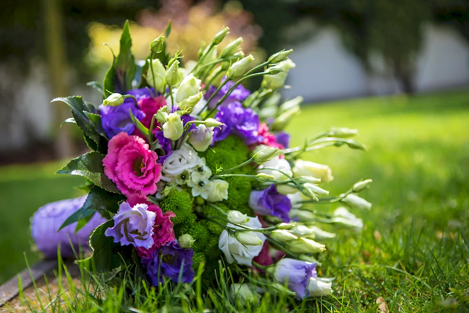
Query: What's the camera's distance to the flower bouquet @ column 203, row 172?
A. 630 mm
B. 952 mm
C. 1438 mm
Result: A
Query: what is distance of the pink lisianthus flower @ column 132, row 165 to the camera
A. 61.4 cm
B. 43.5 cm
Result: A
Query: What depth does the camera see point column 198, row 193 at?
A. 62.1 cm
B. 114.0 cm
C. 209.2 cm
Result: A
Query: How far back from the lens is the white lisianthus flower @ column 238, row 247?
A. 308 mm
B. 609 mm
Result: B
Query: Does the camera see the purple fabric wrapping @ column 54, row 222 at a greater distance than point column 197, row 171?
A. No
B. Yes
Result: B
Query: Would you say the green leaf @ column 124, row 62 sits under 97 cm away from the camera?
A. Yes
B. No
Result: A
